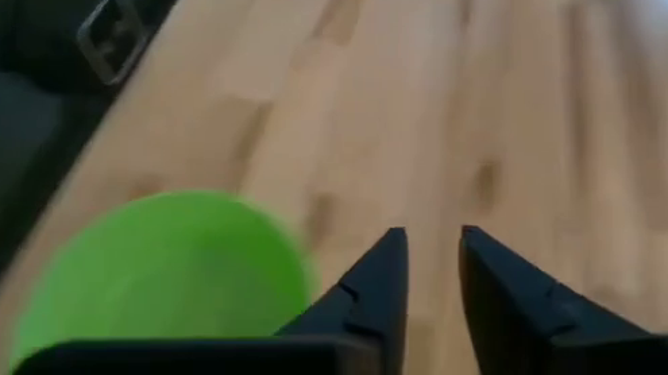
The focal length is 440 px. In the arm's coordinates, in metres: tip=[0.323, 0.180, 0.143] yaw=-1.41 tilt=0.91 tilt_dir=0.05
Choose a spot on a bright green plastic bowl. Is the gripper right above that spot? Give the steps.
Bright green plastic bowl: pixel (185, 267)
Spot straight below the gripper: (376, 343)
Offset right in the picture ≈ -0.105 m
Offset up in the picture ≈ 0.034 m
Picture right, in the arm's axes = (cos(yaw), sin(yaw)) = (cos(-1.41), sin(-1.41)) = (0.160, -0.987)
Picture up, in the arm's axes = (-sin(yaw), cos(yaw)) = (0.987, 0.160)
Move = offset right × picture right + offset up × picture up = -0.105 × (0.160, -0.987) + 0.034 × (0.987, 0.160) = (0.017, 0.109) m
Target = tip + move = (0.323, 0.180) + (0.017, 0.109) = (0.340, 0.289) m
Distance to move = √(0.017² + 0.109²) = 0.110 m
Lined up (within 0.02 m)? 0.110 ≥ 0.02, so no
